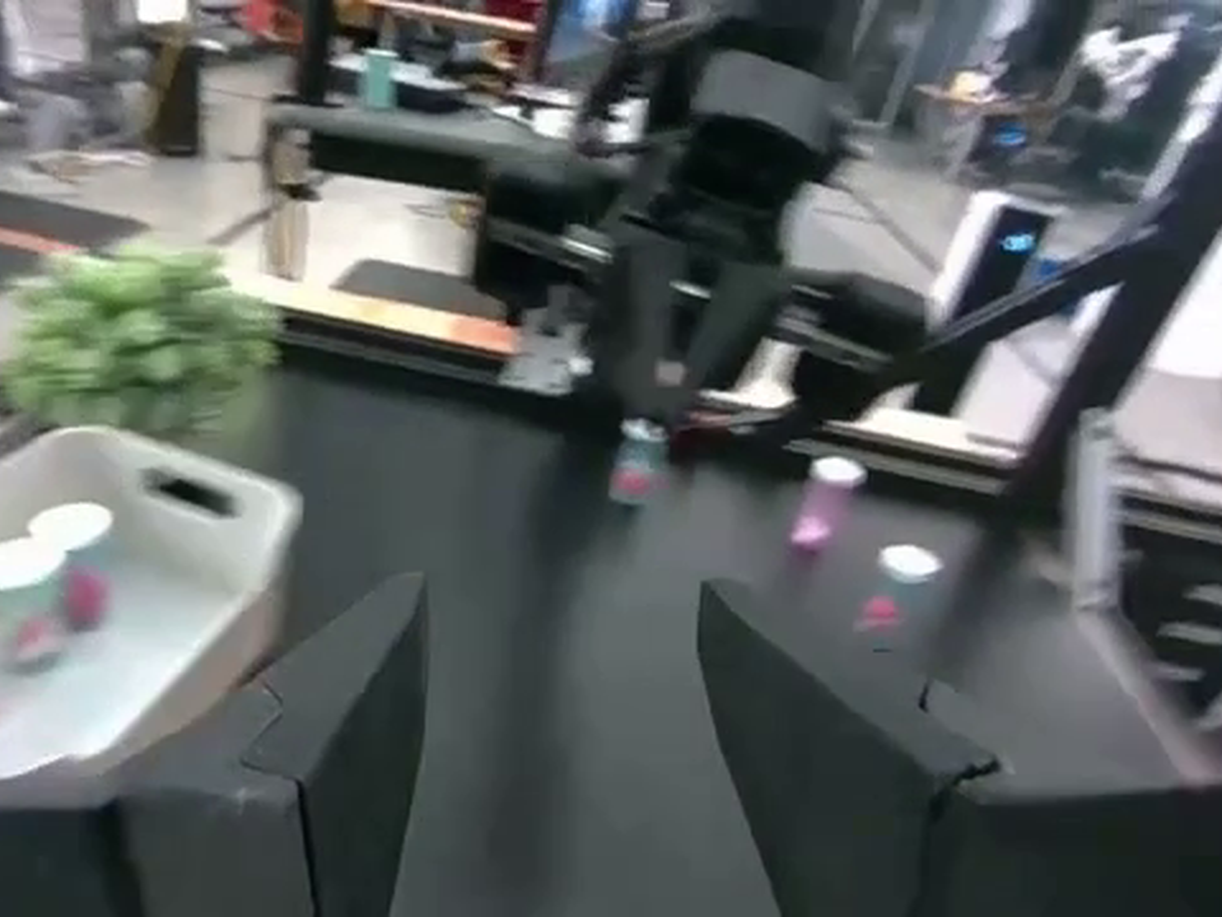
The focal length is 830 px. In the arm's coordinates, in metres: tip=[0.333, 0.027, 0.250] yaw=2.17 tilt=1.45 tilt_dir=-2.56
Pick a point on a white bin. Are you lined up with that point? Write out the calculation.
White bin: at (182, 548)
Where the gripper would land if lowered straight down: below the image
Offset right in the image ≈ -0.146 m
Offset up in the image ≈ 0.281 m
Image right, in the arm's axes = (cos(yaw), sin(yaw)) = (cos(2.17), sin(2.17)) = (-0.564, 0.826)
Image up, in the arm's axes = (-sin(yaw), cos(yaw)) = (-0.826, -0.564)
Move = offset right × image right + offset up × image up = -0.146 × (-0.564, 0.826) + 0.281 × (-0.826, -0.564) = (-0.150, -0.279) m
New position = tip + move = (0.333, 0.027) + (-0.150, -0.279) = (0.183, -0.252) m
Distance to move = √((-0.150)² + (-0.279)²) = 0.317 m
Lined up (within 0.02 m)? 0.317 ≥ 0.02, so no
